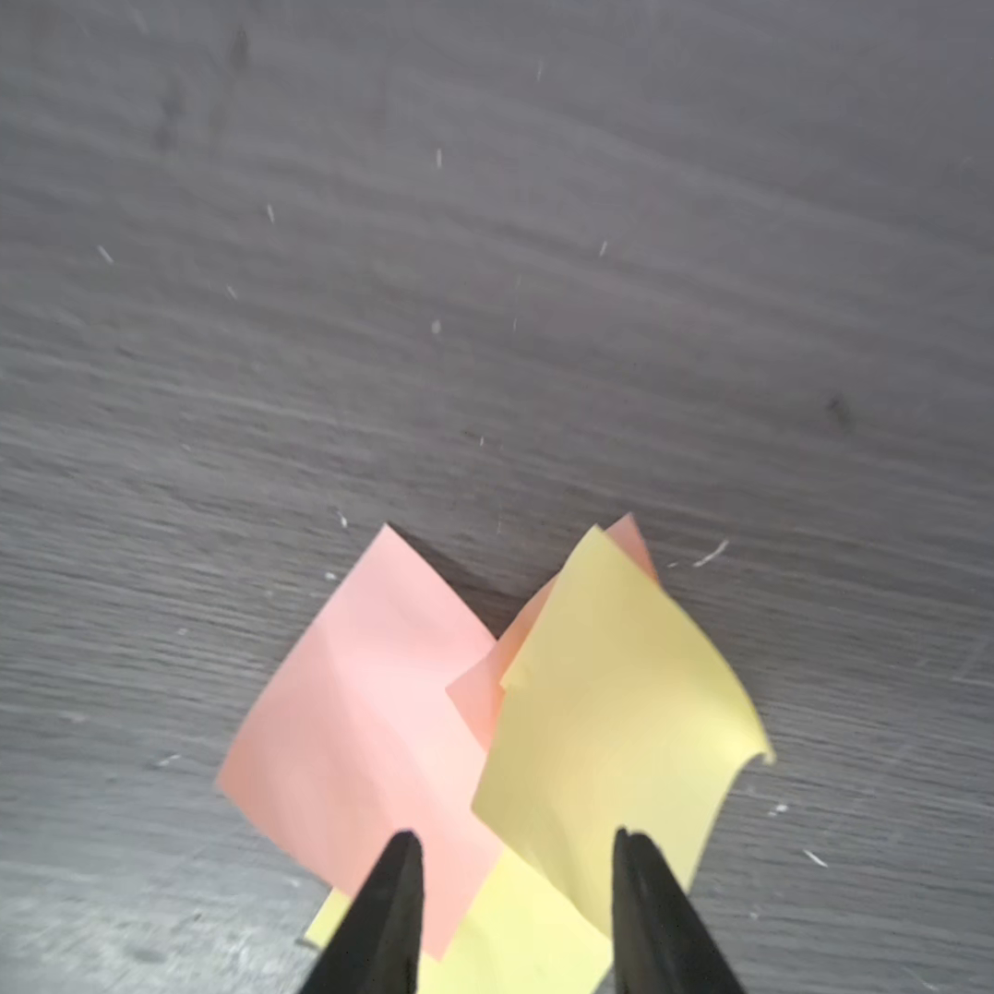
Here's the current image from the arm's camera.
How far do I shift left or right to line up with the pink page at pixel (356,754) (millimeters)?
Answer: Left: 45mm
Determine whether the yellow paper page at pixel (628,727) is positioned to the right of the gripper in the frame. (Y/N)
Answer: Y
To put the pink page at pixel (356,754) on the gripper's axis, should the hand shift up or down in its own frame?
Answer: Down
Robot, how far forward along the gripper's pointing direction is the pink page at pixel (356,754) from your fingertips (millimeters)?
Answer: 53mm
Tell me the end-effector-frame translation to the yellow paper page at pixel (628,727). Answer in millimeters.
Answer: Right: 23mm, then down: 26mm, then forward: 53mm
